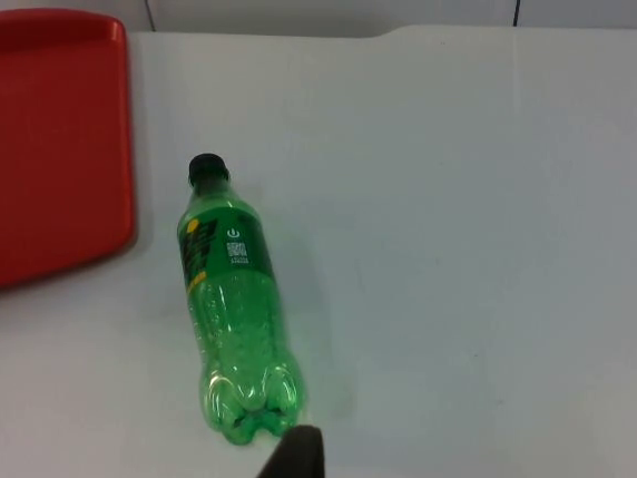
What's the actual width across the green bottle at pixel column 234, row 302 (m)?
Roughly 0.059 m

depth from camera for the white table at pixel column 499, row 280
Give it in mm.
Roughly 506 mm

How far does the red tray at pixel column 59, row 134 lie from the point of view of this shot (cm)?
Roughly 62.4 cm

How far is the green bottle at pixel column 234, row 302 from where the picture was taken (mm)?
Roughly 426 mm

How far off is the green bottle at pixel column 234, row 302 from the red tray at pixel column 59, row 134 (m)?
Roughly 0.313 m

